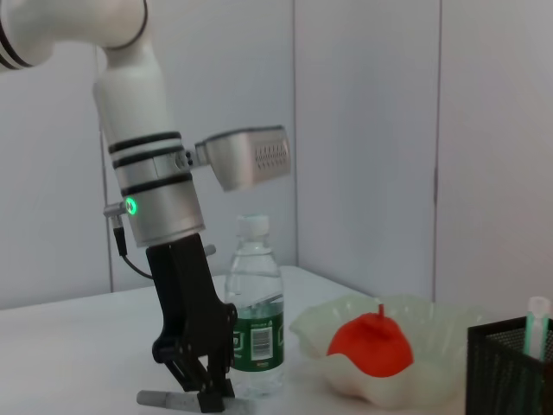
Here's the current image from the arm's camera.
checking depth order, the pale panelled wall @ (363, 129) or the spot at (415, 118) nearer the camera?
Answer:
The spot at (415, 118).
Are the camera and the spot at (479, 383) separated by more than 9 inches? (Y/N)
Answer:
Y.
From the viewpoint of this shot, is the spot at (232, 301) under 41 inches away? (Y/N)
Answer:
Y.
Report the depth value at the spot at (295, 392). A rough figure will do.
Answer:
Roughly 21 inches.
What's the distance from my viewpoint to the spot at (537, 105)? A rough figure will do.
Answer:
Roughly 22 inches.
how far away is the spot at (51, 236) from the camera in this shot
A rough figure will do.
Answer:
Roughly 34 inches.
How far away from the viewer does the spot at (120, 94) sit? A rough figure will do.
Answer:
Roughly 16 inches.
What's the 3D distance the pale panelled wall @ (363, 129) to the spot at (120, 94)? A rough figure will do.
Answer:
Roughly 20 inches.
